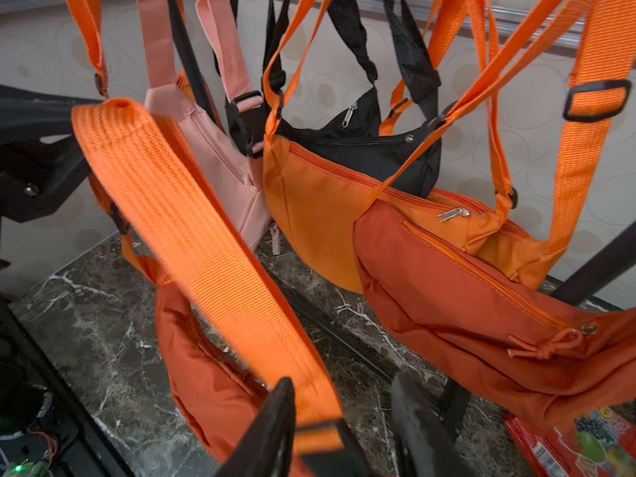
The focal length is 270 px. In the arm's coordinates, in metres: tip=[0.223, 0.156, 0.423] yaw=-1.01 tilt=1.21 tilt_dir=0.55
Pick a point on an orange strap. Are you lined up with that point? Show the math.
Orange strap: pixel (178, 216)
Where the gripper would land if lowered vertically: (337, 473)
Error right in the picture ≈ -0.089 m
Error up in the picture ≈ 0.076 m
Picture right, in the arm's axes = (cos(yaw), sin(yaw)) = (cos(-1.01), sin(-1.01)) = (0.532, -0.847)
Picture up, in the arm's axes = (-sin(yaw), cos(yaw)) = (0.847, 0.532)
Move = error right × picture right + error up × picture up = -0.089 × (0.532, -0.847) + 0.076 × (0.847, 0.532) = (0.017, 0.116) m
New position = tip + move = (0.223, 0.156) + (0.017, 0.116) = (0.240, 0.272) m
Length of the move = √(0.017² + 0.116²) = 0.117 m
Lined up (within 0.02 m)? 0.117 ≥ 0.02, so no
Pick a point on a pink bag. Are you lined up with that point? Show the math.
Pink bag: pixel (231, 171)
Where the gripper would land if lowered vertically: (337, 473)
Error right in the picture ≈ -0.182 m
Error up in the picture ≈ 0.340 m
Picture right, in the arm's axes = (cos(yaw), sin(yaw)) = (cos(-1.01), sin(-1.01)) = (0.532, -0.847)
Picture up, in the arm's axes = (-sin(yaw), cos(yaw)) = (0.847, 0.532)
Move = error right × picture right + error up × picture up = -0.182 × (0.532, -0.847) + 0.340 × (0.847, 0.532) = (0.191, 0.335) m
New position = tip + move = (0.223, 0.156) + (0.191, 0.335) = (0.414, 0.491) m
Length of the move = √(0.191² + 0.335²) = 0.386 m
Lined up (within 0.02 m)? 0.386 ≥ 0.02, so no
